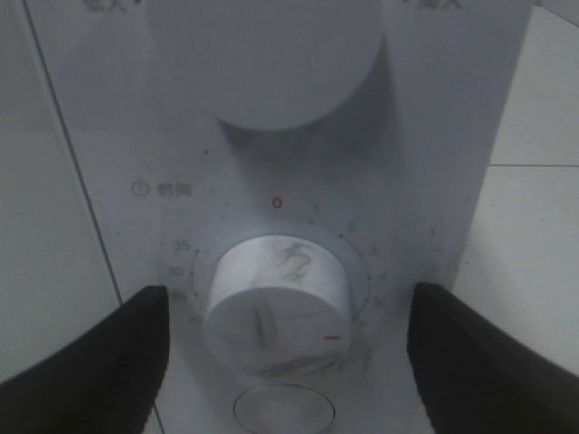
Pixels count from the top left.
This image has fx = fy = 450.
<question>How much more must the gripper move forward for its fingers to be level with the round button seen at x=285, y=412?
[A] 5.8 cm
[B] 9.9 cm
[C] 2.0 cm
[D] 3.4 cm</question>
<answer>C</answer>
